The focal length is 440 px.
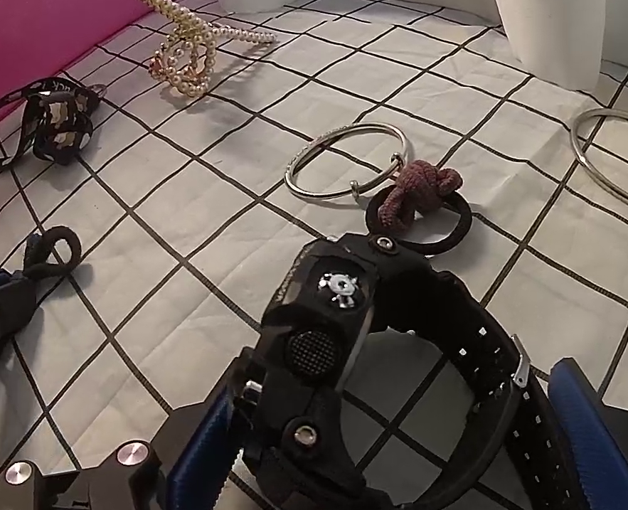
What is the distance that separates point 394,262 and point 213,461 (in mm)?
64

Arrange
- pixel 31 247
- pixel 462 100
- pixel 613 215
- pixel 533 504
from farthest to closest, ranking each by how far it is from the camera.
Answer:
1. pixel 462 100
2. pixel 31 247
3. pixel 613 215
4. pixel 533 504

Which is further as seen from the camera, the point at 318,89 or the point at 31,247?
the point at 318,89

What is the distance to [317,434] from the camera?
81 mm

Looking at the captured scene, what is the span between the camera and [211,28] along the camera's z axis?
21.7 centimetres

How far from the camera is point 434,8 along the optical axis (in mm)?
276

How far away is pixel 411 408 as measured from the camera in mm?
115

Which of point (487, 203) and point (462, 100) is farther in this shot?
point (462, 100)

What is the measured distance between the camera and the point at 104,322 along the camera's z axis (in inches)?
5.90

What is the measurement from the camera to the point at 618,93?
191mm

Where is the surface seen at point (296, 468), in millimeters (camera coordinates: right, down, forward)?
(-5, 41, 78)

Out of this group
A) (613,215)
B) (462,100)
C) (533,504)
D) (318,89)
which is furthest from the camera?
(318,89)

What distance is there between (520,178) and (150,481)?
16.1cm

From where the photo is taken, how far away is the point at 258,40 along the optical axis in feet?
0.825

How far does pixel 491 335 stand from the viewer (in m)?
0.106

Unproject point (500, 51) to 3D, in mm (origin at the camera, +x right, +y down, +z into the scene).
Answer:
(107, -124, 226)

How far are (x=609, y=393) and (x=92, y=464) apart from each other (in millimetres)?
164

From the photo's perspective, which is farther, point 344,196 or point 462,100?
point 462,100

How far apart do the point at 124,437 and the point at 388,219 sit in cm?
11.5

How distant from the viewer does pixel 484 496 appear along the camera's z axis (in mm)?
96

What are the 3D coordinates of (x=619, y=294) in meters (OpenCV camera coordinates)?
(0.103, 0.014, 0.122)

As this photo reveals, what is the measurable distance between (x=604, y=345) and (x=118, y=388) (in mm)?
160
